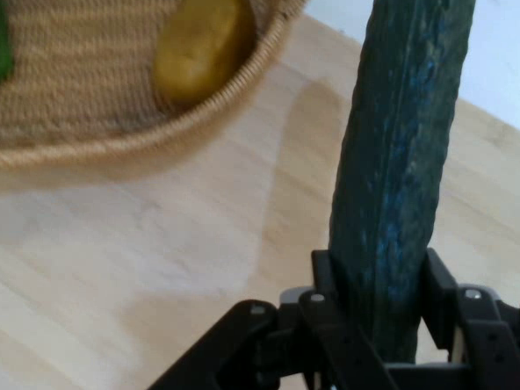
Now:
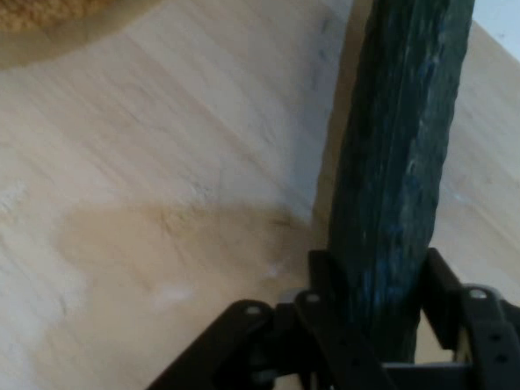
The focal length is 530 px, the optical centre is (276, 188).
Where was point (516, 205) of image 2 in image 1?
[474, 185]
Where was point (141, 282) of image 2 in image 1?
[265, 269]
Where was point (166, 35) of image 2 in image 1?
[249, 130]
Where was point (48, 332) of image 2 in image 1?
[223, 304]
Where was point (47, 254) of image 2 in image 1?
[213, 263]
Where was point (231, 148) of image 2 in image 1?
[298, 186]
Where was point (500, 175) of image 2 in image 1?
[461, 169]
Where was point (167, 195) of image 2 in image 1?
[269, 219]
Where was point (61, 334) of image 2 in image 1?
[230, 304]
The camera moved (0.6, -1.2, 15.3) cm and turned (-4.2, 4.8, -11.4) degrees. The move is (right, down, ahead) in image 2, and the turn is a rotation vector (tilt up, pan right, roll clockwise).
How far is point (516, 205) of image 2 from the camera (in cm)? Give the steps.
Match in image 1: (474, 185)
Lens distortion: small
Without the rotation = (474, 185) rotated by (4.2, -4.8, 11.4) degrees = (426, 181)
Disparity in x = 426 - 516 = -90 px
Pixels from centre = 426 - 276 = 150 px
Depth = (focal length * move right - pixels from centre * move ahead) / disparity = (530 * 0.6 - 150 * 15.3) / (-90) = (318 - 2295) / (-90) = -1977 / (-90) = 22.0 cm
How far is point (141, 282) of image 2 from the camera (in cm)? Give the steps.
Match in image 1: (265, 269)
Lens distortion: small
Without the rotation = (265, 269) rotated by (4.2, -4.8, 11.4) degrees = (209, 222)
Disparity in x = 209 - 141 = 68 px
Pixels from centre = 209 - 276 = -67 px
Depth = (focal length * move right - pixels from centre * move ahead) / disparity = (530 * 0.6 - (-67) * 15.3) / 68 = (318 - (-1025.1)) / 68 = 1343.1 / 68 = 19.8 cm
